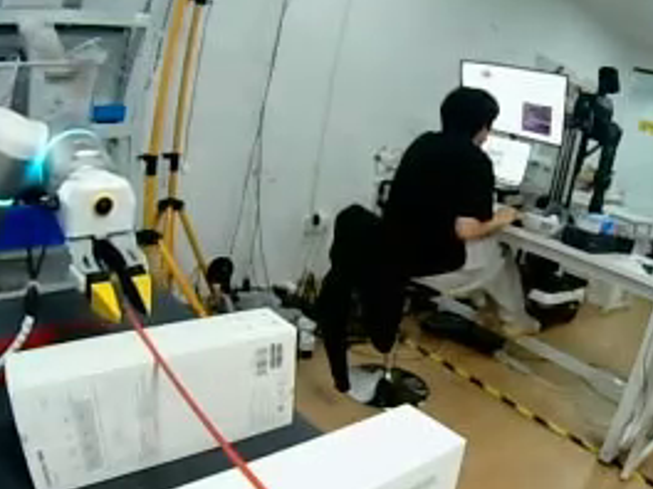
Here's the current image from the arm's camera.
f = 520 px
which is deeper the surface at <473, 122> or the surface at <575, 297>
surface at <575, 297>
what is distance of the surface at <577, 364> to the camera
Measure in m. No need to be exact.
2.3
Could you check which is nearer to the camera, the surface at <409, 361> or the surface at <478, 25>?
surface at <409, 361>
When you look at this photo, can you tell me which of the two, the surface at <204, 164> or the surface at <367, 438>, is positioned farther away from the camera that took it?
surface at <204, 164>
Distance, the surface at <409, 361> to the surface at <577, 364>? Measure in m. No need to be exact.
0.8
